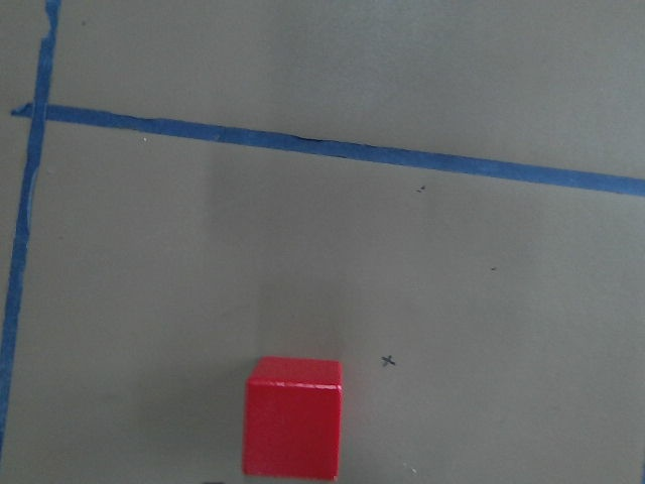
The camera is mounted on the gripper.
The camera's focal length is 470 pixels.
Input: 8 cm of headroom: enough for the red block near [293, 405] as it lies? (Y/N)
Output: Y
